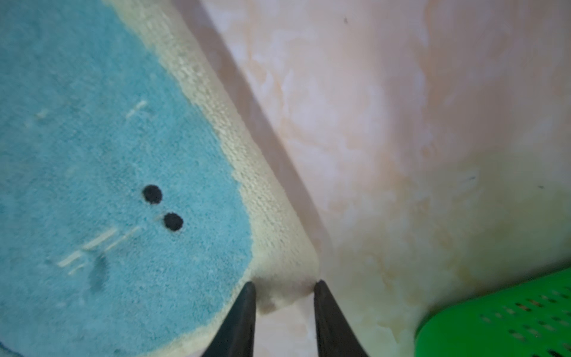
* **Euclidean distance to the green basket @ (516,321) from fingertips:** 12.7 cm
